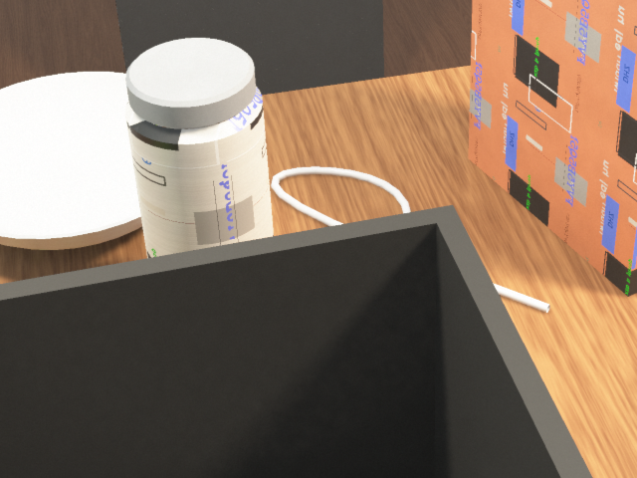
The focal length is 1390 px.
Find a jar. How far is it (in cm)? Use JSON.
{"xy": [197, 146], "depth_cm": 62.6}
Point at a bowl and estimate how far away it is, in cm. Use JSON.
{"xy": [66, 162], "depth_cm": 84.5}
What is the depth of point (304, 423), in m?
0.559
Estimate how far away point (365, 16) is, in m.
1.952
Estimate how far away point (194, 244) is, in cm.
66.1
